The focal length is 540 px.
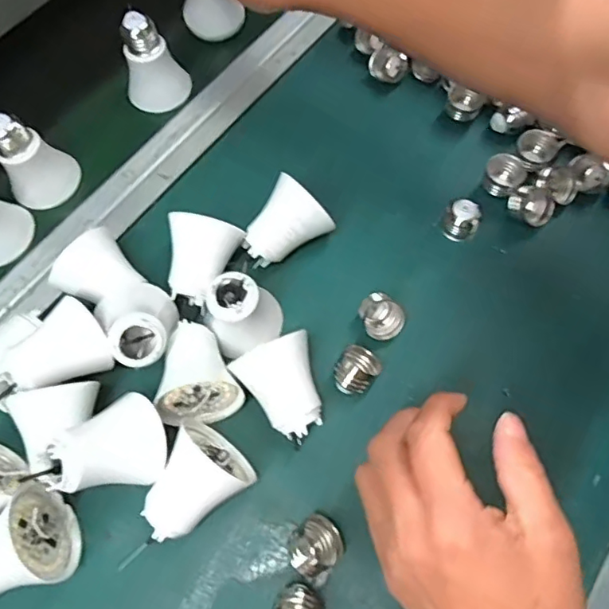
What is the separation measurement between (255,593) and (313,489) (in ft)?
0.21

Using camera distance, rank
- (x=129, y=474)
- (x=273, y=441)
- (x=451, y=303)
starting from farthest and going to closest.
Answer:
1. (x=451, y=303)
2. (x=273, y=441)
3. (x=129, y=474)

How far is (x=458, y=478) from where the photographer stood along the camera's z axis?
235 millimetres

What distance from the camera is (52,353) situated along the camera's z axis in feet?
1.05

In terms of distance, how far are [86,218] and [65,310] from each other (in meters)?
0.10

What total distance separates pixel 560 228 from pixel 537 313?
0.07 metres

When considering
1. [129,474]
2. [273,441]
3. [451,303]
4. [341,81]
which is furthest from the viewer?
[341,81]

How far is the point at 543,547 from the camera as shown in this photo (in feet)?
0.72

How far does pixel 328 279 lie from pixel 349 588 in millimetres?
189

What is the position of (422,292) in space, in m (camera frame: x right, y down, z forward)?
(0.083, -0.009, 0.379)

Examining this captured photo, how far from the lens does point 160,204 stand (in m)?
0.41

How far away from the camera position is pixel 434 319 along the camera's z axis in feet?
1.22

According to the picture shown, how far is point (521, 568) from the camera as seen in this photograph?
0.22 meters

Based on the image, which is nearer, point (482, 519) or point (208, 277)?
point (482, 519)

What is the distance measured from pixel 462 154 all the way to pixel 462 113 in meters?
0.03

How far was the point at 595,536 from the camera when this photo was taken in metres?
0.31

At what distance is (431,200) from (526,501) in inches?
9.39

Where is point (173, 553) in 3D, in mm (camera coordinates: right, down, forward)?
(-75, 142, 321)

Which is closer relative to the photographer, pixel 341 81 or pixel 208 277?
pixel 208 277

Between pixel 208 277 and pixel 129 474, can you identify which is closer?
pixel 129 474

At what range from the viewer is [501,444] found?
0.25 metres

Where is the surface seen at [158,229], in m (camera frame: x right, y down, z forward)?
(-0.109, -0.057, 0.403)

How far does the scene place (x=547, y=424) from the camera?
1.118 feet
